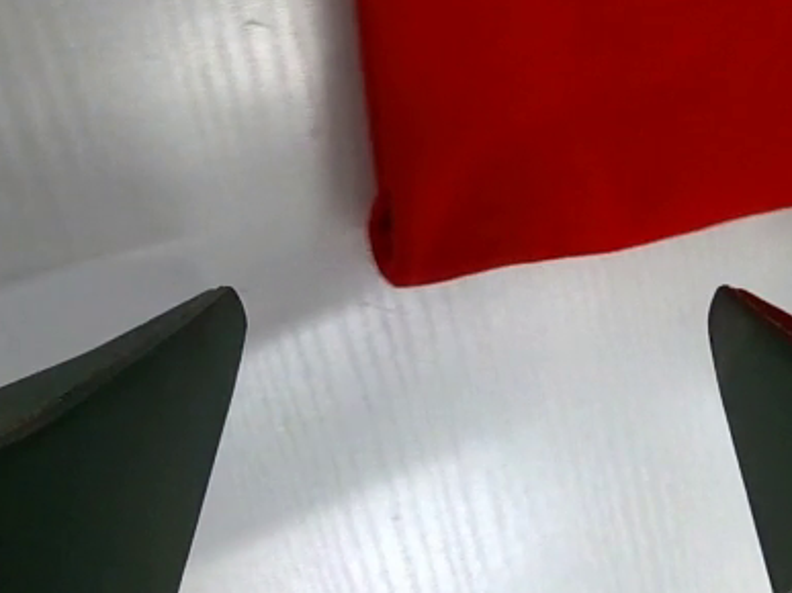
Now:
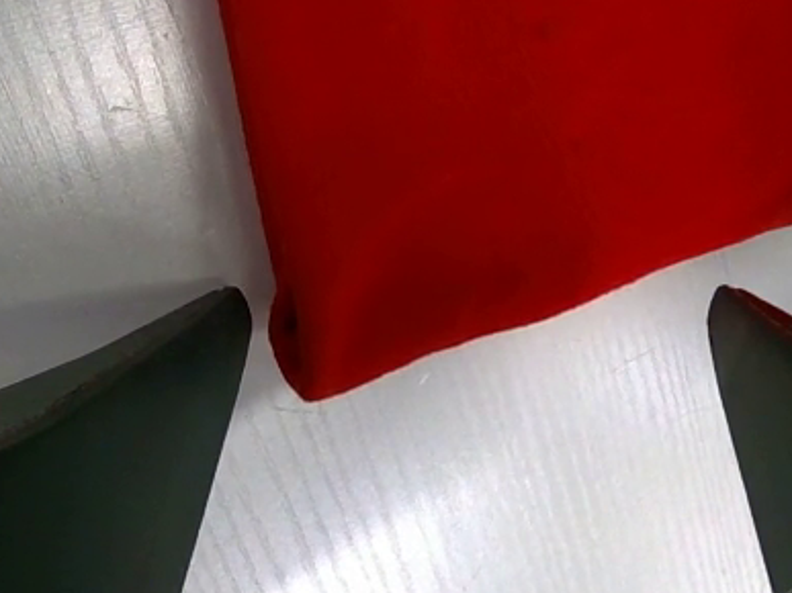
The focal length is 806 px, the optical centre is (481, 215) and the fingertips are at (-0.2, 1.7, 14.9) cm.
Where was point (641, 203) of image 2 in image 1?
[713, 153]
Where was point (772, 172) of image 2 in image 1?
out of view
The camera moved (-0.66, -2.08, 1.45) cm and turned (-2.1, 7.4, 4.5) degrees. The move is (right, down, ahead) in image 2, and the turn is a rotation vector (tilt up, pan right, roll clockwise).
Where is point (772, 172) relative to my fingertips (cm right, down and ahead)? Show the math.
Same point in image 1: out of view, so can't triangulate
Depth ≈ 20.6 cm
Right of the camera = (x − centre x) × depth / focal length = (772 − 481) × 20.6 / 806 = 7.4 cm
Down from the camera = (y − centre y) × depth / focal length = (172 − 215) × 20.6 / 806 = -1.1 cm
Offset = (right, down, depth) − fingertips = (7.4, -1.1, 20.6) − (-0.2, 1.7, 14.9) = (7.6, -2.8, 5.7) cm
Is that point where the fingertips would close? no
